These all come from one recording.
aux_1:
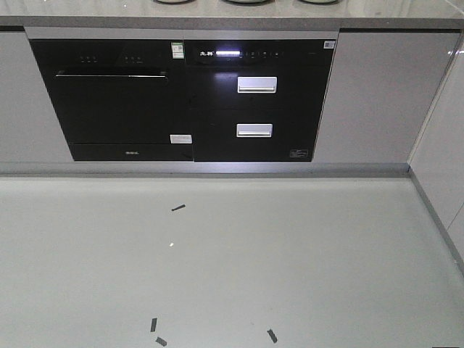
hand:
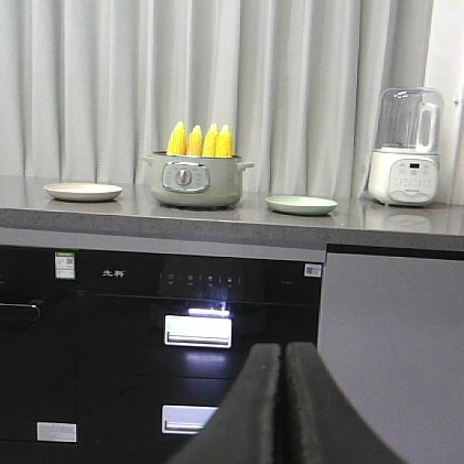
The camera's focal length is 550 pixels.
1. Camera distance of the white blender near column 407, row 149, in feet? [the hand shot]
5.6
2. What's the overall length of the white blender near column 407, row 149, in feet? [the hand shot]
1.2
